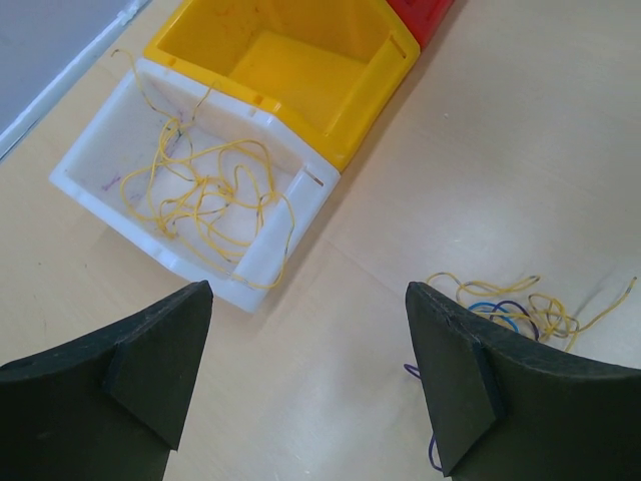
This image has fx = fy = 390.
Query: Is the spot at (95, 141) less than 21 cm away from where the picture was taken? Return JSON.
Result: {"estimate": false}
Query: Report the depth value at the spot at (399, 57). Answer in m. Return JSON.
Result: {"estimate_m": 0.299}
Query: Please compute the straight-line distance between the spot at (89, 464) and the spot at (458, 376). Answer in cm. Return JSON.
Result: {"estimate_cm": 8.0}
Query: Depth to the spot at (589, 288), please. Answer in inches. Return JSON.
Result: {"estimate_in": 10.0}
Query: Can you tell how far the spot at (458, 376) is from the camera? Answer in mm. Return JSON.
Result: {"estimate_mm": 93}
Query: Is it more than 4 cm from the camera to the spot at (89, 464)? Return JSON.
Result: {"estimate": true}
